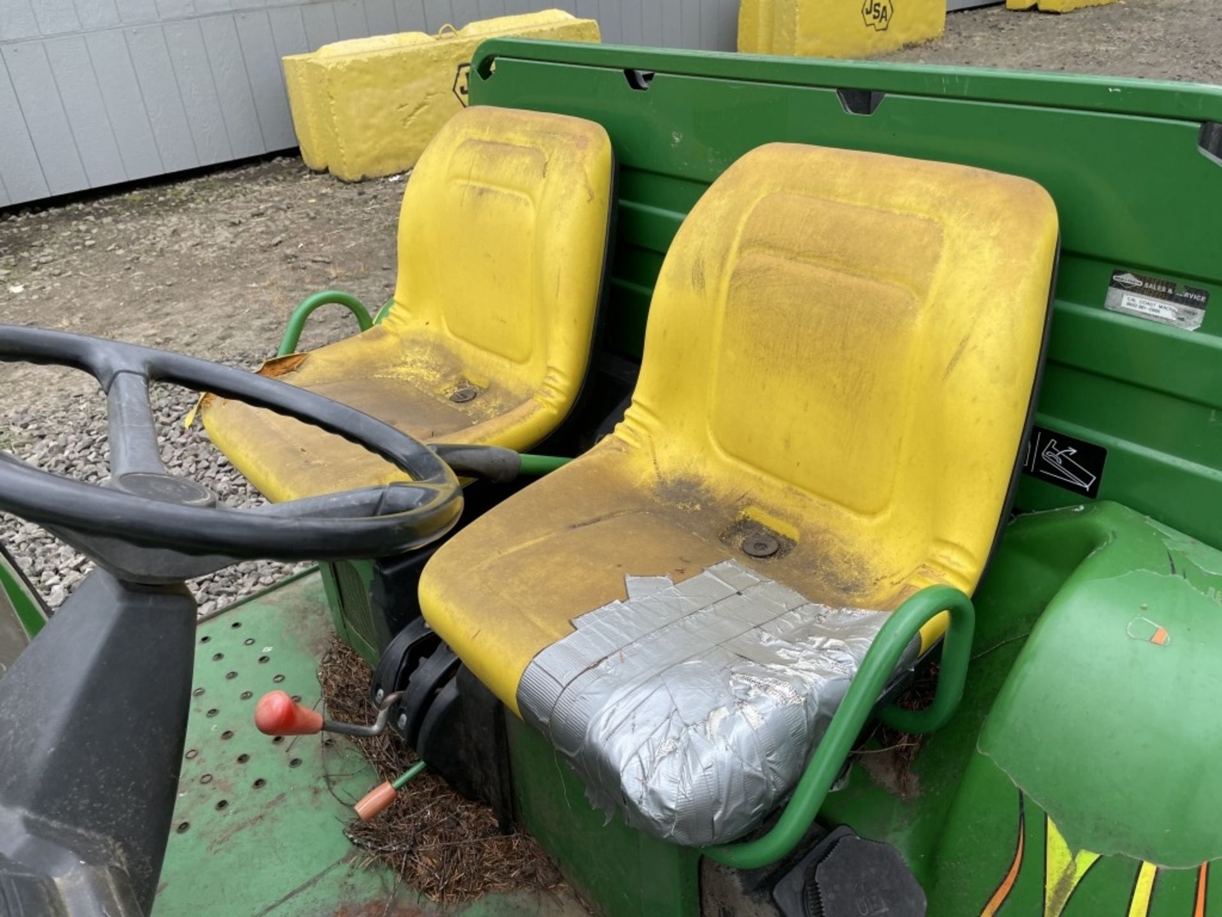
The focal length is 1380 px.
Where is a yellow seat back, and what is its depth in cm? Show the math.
Location: (852, 361)
Endpoints: (826, 599), (870, 155)
Apparent size = sqrt((870 - 826)^2 + (599 - 155)^2) = 446 px
Physical size: about 45.0 cm
Distance from the camera = focal length * physical size / apparent size = 1380 * 45.0 / 446 = 139.2 cm
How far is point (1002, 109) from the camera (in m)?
1.321
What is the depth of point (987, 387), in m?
1.264
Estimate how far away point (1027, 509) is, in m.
1.406
